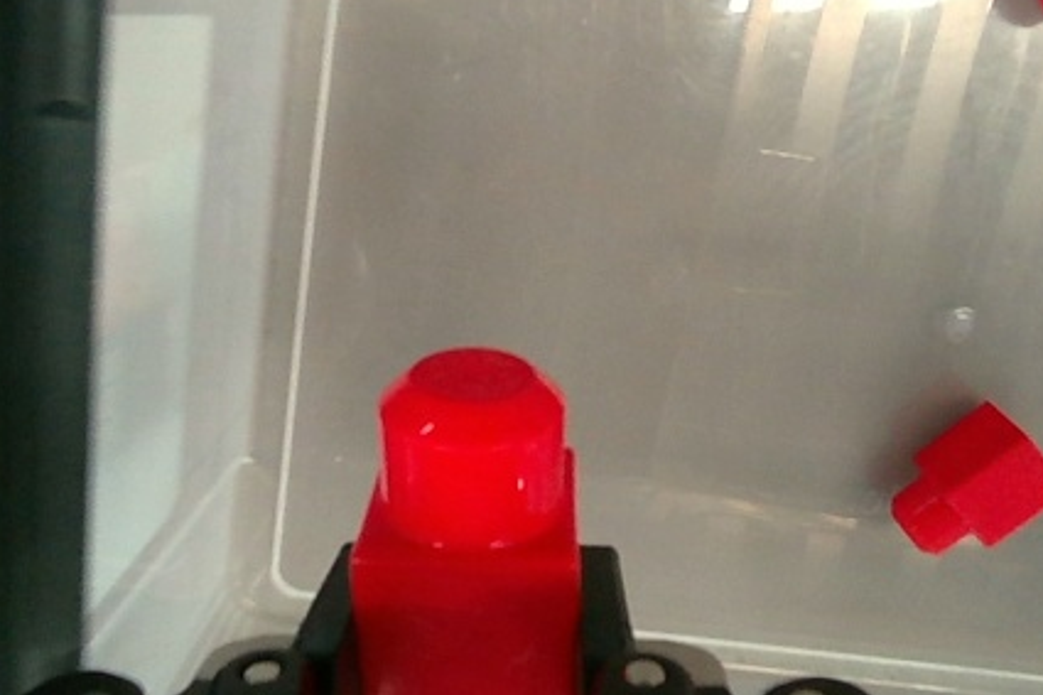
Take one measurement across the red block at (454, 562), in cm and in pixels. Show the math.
Real span: about 3.1 cm
Endpoints: (352, 562), (580, 562)
Span in the image = 580 - 352 = 228 px
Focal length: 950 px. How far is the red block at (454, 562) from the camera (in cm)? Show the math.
Depth = focal length * real span / span in the image = 950 * 3.1 / 228 = 12.9 cm
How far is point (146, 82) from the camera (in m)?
0.236
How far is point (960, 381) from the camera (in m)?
0.367
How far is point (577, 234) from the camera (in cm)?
34.5
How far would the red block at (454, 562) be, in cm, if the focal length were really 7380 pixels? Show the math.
Depth = focal length * real span / span in the image = 7380 * 3.1 / 228 = 100.3 cm
